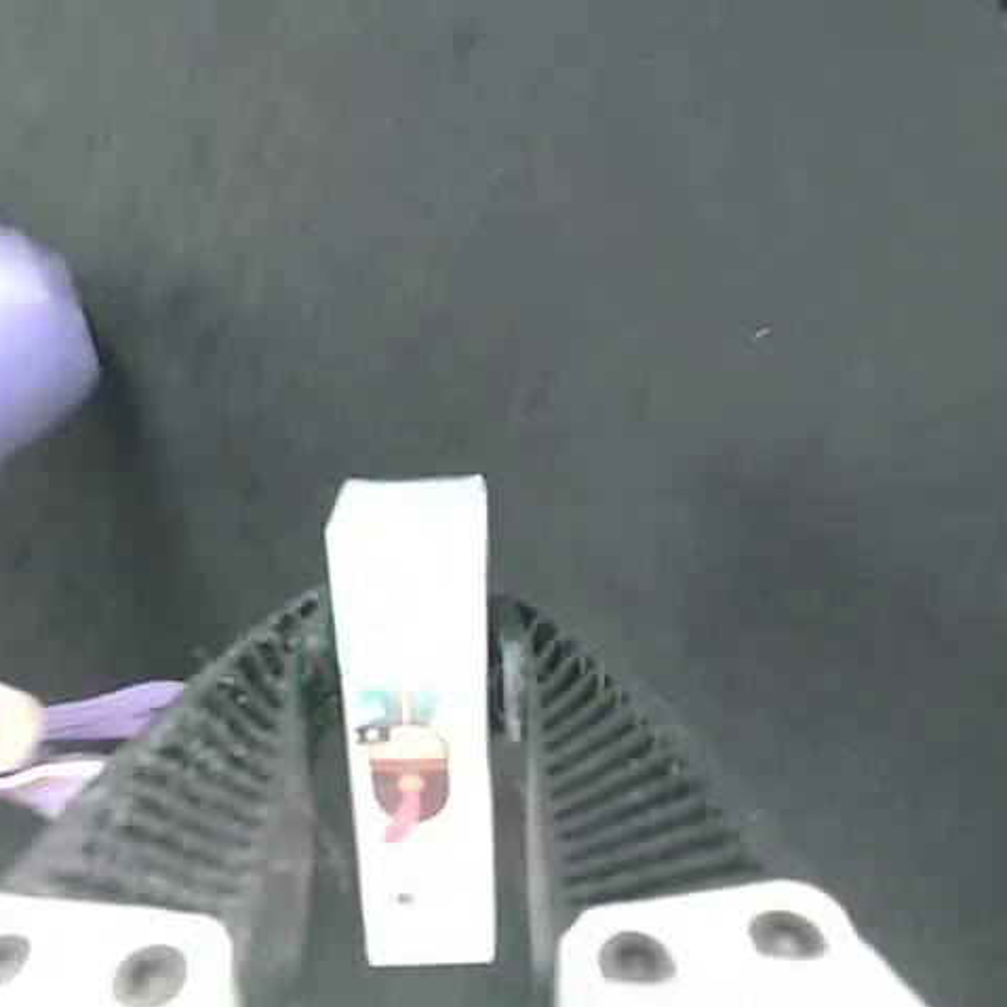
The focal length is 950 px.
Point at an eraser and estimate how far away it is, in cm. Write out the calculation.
Pixel: (405, 538)
Edges: (345, 724), (486, 721)
Apparent size = √((486 - 345)² + (724 - 721)²) = 141 px
Real size ≈ 1.9 cm
Distance from the camera = focal length · real size / apparent size = 950 · 1.9 / 141 = 12.8 cm
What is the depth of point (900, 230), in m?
0.27
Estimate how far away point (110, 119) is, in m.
0.26
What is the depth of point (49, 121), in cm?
26.2
